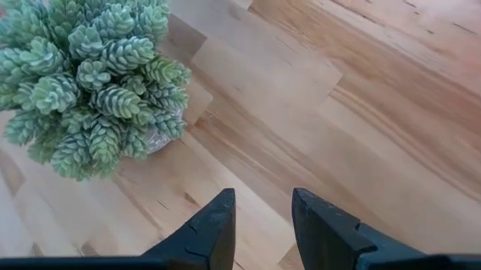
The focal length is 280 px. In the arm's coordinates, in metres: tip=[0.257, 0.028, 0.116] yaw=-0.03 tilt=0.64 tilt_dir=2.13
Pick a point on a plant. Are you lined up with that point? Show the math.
Plant: at (71, 68)
Going straight down, the gripper lands at: (313, 197)
Error right in the image ≈ -0.131 m
Error up in the image ≈ 0.081 m
Image right, in the arm's axes = (cos(yaw), sin(yaw)) = (cos(-0.03), sin(-0.03)) = (1.000, -0.030)
Image up, in the arm's axes = (-sin(yaw), cos(yaw)) = (0.030, 1.000)
Move = error right × image right + error up × image up = -0.131 × (1.000, -0.030) + 0.081 × (0.030, 1.000) = (-0.129, 0.085) m
New position = tip + move = (0.257, 0.028) + (-0.129, 0.085) = (0.128, 0.113) m
Length of the move = √((-0.129)² + 0.085²) = 0.154 m
Lined up (within 0.02 m)? 0.154 ≥ 0.02, so no
